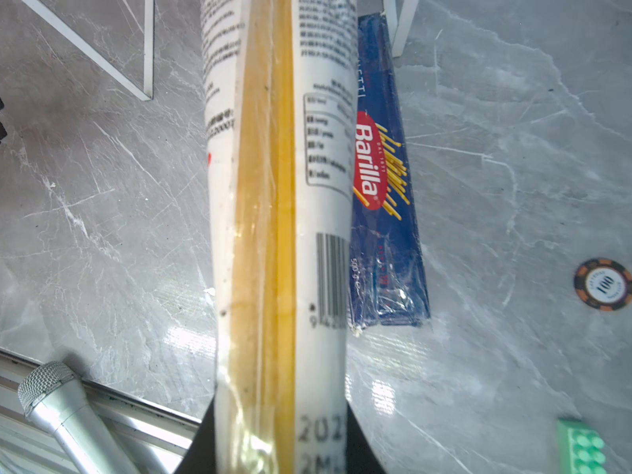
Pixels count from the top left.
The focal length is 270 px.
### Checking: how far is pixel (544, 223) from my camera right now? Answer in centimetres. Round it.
Pixel (544, 223) sits about 26 centimetres away.

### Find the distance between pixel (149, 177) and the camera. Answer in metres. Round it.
Estimated at 0.29 metres.

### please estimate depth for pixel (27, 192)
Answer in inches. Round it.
The camera is 12 inches from pixel (27, 192).

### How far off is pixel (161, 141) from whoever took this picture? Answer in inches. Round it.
It's about 12 inches away.

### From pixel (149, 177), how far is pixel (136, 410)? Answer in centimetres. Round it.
Roughly 25 centimetres.

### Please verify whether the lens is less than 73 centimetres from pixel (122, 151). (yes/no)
yes

